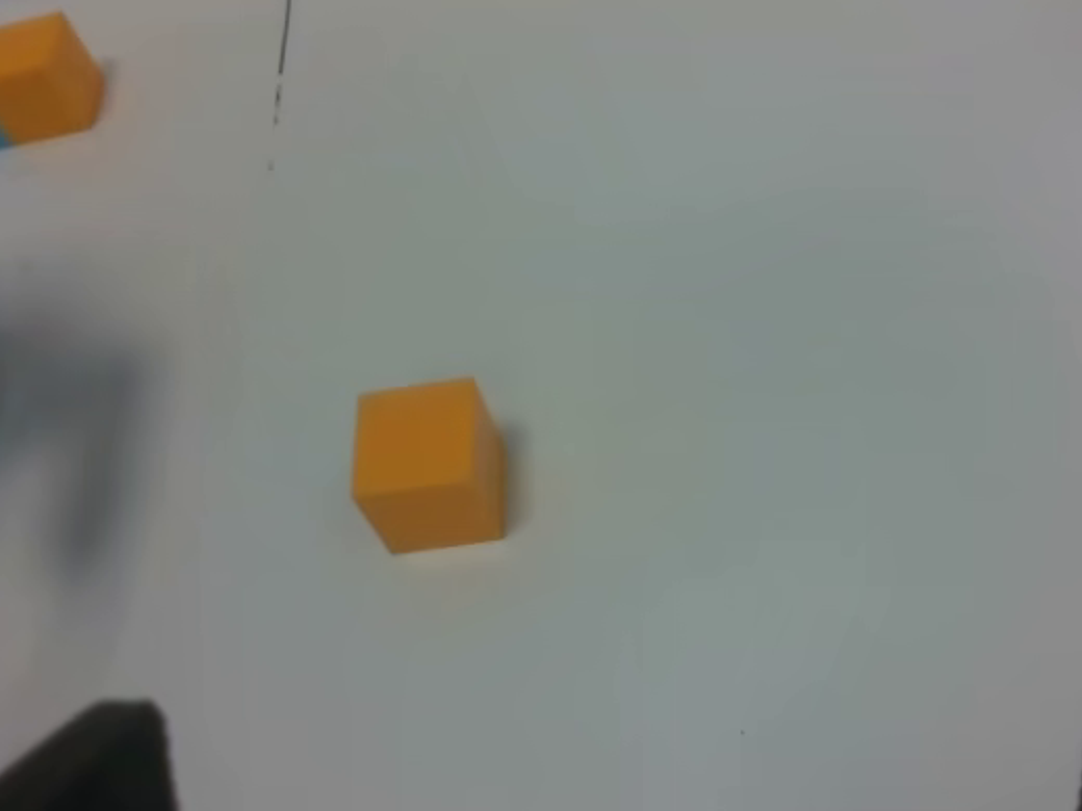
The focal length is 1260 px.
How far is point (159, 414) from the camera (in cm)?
42.0
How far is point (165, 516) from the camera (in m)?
0.395
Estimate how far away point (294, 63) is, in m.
0.525
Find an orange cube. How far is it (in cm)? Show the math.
Position in the image: (429, 450)
Endpoints: (416, 387), (439, 548)
Size in the image = sqrt((439 - 416)^2 + (548 - 387)^2) = 163 px
Real size: about 4.8 cm
Depth = focal length * real size / size in the image = 1260 * 4.8 / 163 = 37.1 cm
